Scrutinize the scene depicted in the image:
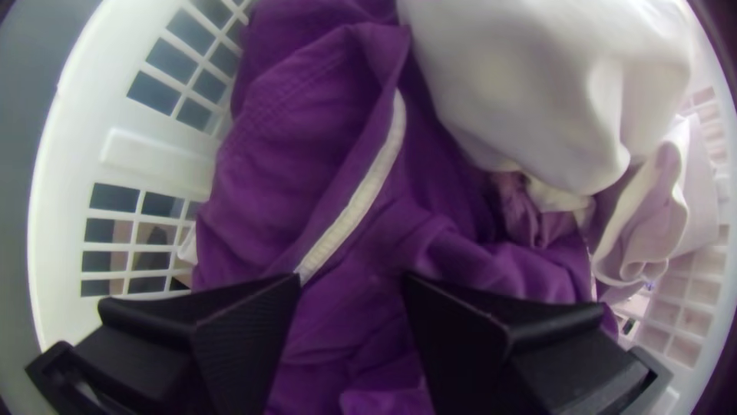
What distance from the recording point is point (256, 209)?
99 millimetres

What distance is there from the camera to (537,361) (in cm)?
3.6

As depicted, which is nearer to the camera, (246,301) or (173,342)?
(173,342)

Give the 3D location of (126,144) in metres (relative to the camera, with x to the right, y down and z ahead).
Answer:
(-0.114, -0.035, 0.096)

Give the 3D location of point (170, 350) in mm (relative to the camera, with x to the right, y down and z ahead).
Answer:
(-34, 26, 37)

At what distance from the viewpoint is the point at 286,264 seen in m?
0.09

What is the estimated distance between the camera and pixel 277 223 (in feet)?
0.33

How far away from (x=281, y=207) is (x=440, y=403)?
0.09 meters

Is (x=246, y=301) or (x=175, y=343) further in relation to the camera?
(x=246, y=301)

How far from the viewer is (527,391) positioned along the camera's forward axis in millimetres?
31

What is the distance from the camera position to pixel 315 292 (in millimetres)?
93

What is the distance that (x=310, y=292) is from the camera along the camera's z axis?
93 millimetres

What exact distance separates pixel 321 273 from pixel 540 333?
0.07 m

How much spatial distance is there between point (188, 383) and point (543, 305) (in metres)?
0.08

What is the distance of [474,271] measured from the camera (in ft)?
0.27
